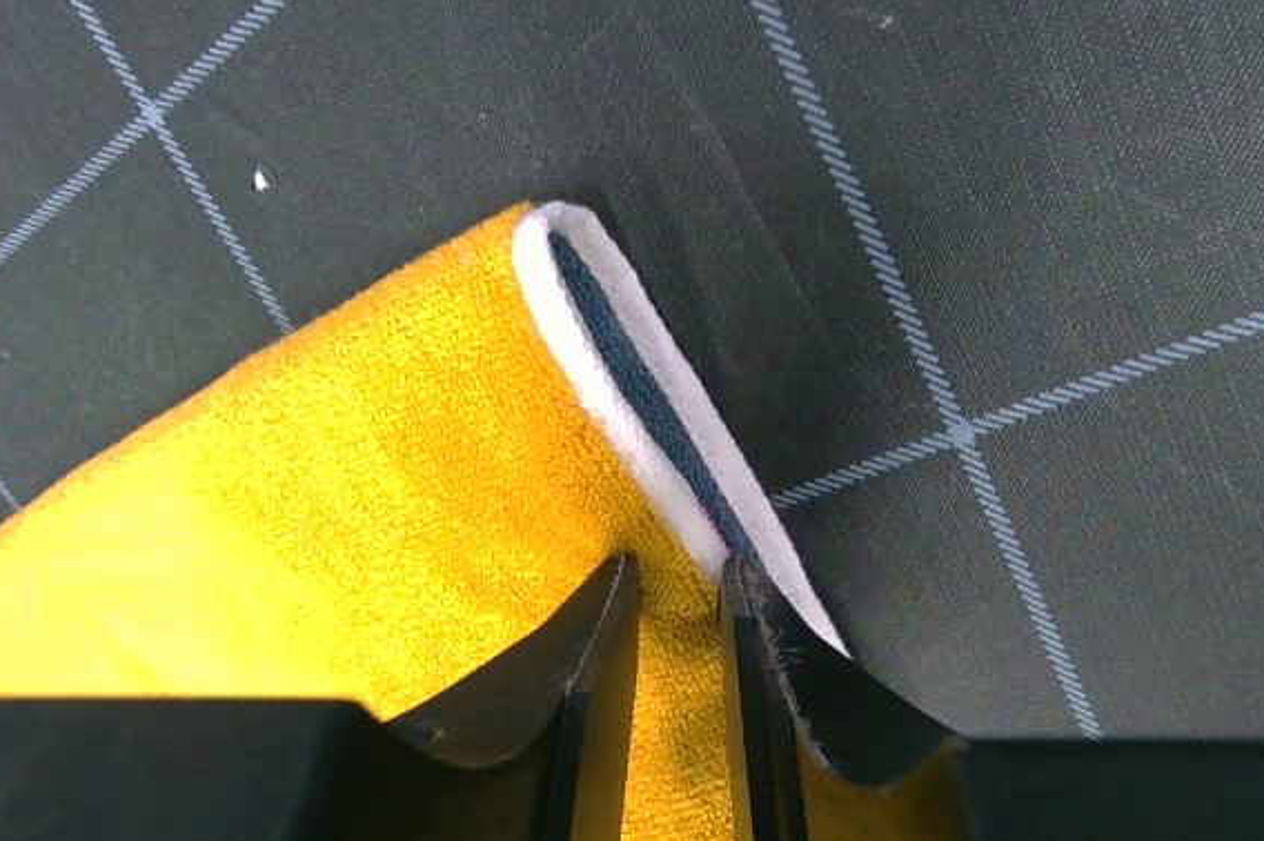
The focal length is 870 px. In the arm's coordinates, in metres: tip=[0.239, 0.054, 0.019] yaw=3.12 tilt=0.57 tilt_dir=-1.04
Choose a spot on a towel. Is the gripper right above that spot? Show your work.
Towel: pixel (357, 517)
Where the gripper would land: (677, 582)
Error right in the image ≈ -0.058 m
Error up in the image ≈ 0.007 m
Image right, in the arm's axes = (cos(yaw), sin(yaw)) = (cos(3.12), sin(3.12)) = (-1.000, 0.022)
Image up, in the arm's axes = (-sin(yaw), cos(yaw)) = (-0.022, -1.000)
Move = error right × image right + error up × image up = -0.058 × (-1.000, 0.022) + 0.007 × (-0.022, -1.000) = (0.058, -0.008) m
New position = tip + move = (0.239, 0.054) + (0.058, -0.008) = (0.297, 0.046) m
Distance to move = √(0.058² + (-0.008)²) = 0.059 m
Lined up (within 0.02 m)? 0.059 ≥ 0.02, so no
